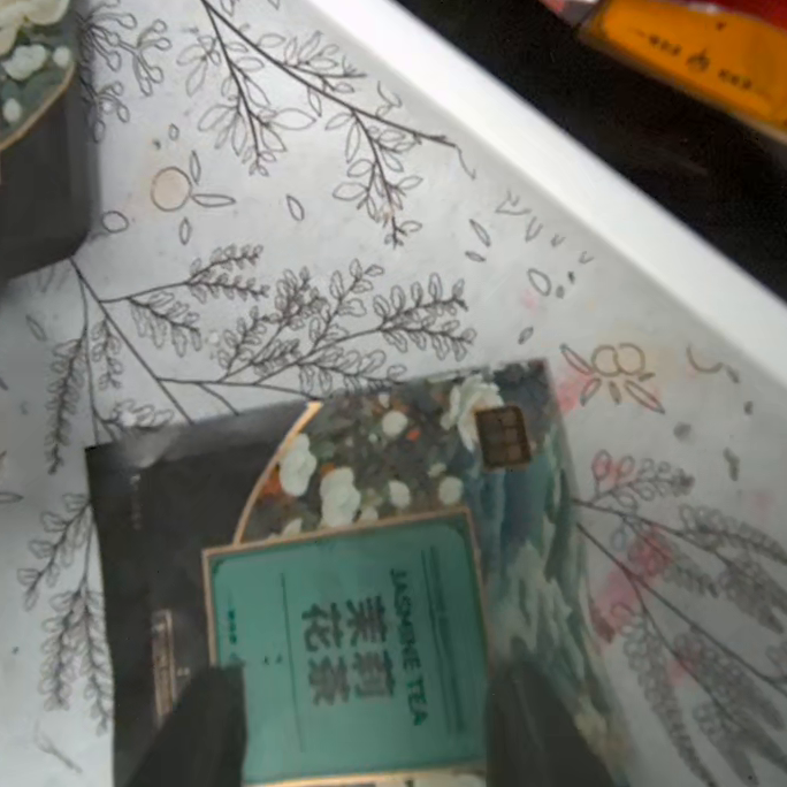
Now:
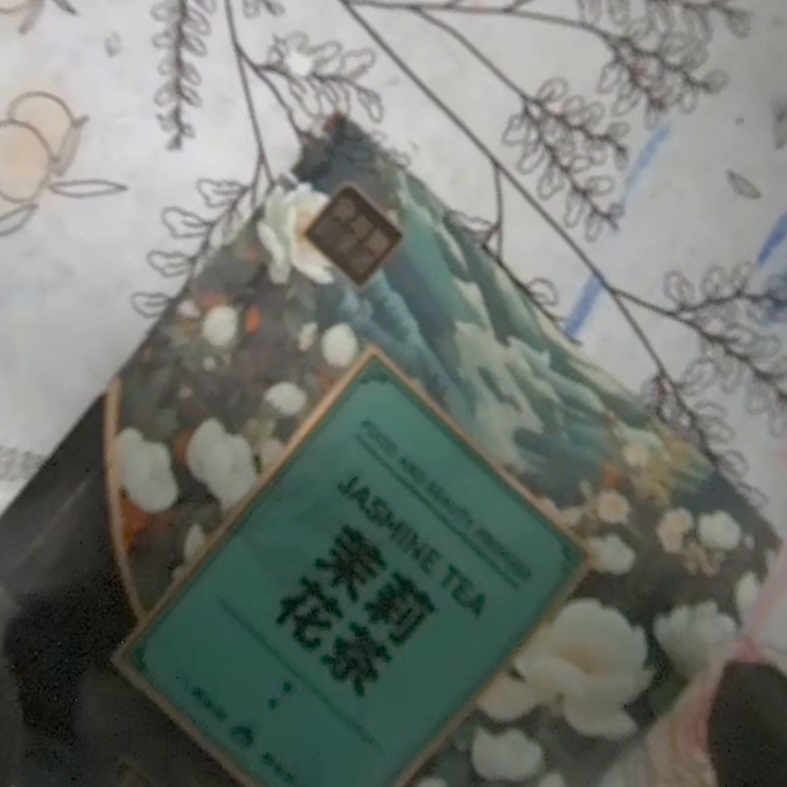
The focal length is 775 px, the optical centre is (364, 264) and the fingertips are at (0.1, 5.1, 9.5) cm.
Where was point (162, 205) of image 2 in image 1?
[41, 509]
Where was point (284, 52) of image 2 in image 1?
[120, 411]
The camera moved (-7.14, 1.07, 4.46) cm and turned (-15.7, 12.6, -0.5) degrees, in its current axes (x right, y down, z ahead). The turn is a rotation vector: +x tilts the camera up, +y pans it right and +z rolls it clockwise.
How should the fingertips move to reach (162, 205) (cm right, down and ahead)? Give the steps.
In image 1: (41, 509)
Lens distortion: small
With the camera's turn undone = (41, 509) rotated by (15.7, -12.6, 0.5) degrees = (-162, 300)
Disparity in x = -162 - 162 = -324 px
Pixels from centre = -162 - 364 = -526 px
Depth = (focal length · move right - pixels from centre · move ahead) / disparity = (775 · (-7.14) - (-526) · 4.46) / (-324) = (-5533.5 - (-2345.96)) / (-324) = -3187.54 / (-324) = 9.8 cm
Right of the camera = (x - centre x) · depth / focal length = (162 - 364) · 9.8 / 775 = -2.6 cm
Down from the camera = (y - centre y) · depth / focal length = (205 - 264) · 9.8 / 775 = -0.7 cm
Offset = (right, down, depth) - fingertips = (-2.6, -0.7, 9.8) - (0.1, 5.1, 9.5) = (-2.7, -5.8, 0.3) cm
Would the fingertips close on that exact spot? no
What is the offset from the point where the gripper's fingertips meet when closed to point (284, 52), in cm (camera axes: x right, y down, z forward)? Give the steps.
In image 1: (120, 411)
Lens distortion: small
With the camera's turn undone = (120, 411) rotated by (15.7, -12.6, 0.5) degrees = (-81, 197)
Disparity in x = -81 - 284 = -365 px
Pixels from centre = -81 - 364 = -445 px
Depth = (focal length · move right - pixels from centre · move ahead) / disparity = (775 · (-7.14) - (-445) · 4.46) / (-365) = (-5533.5 - (-1984.7)) / (-365) = -3548.8 / (-365) = 9.7 cm
Right of the camera ≈ -1.0 cm
Down from the camera ≈ -2.5 cm
Offset = (right, down, depth) - fingertips = (-1.0, -2.5, 9.7) - (0.1, 5.1, 9.5) = (-1.1, -7.6, 0.2) cm
Would the fingertips close on that exact spot? no
